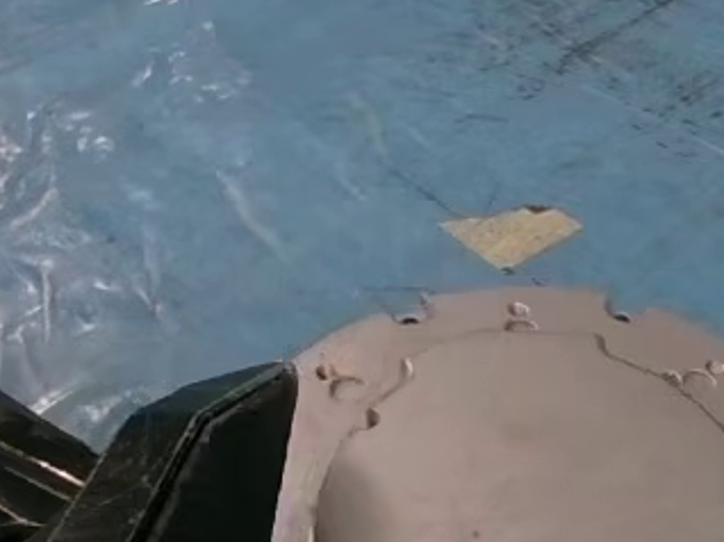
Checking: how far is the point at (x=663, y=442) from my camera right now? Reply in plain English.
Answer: The distance between the lens and the point at (x=663, y=442) is 10.1 cm.
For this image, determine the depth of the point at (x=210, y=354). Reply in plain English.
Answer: In this image, the depth of the point at (x=210, y=354) is roughly 22.1 cm.
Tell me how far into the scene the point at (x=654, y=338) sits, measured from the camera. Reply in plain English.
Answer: Along the camera's viewing axis, the point at (x=654, y=338) is 12.4 cm out.
